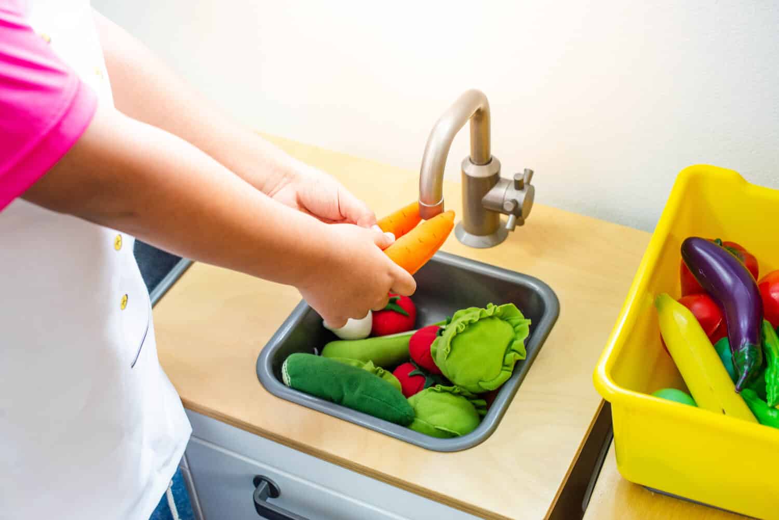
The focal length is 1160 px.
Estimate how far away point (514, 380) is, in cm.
119.3
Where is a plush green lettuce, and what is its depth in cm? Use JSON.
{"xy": [481, 346], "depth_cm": 120.1}
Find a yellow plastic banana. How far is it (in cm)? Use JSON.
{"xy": [698, 360], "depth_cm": 106.8}
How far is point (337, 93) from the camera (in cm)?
150.9
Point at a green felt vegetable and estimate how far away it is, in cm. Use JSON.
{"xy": [347, 387], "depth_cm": 120.2}
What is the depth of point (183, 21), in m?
1.57
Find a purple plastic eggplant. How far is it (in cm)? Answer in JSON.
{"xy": [730, 301], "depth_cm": 108.7}
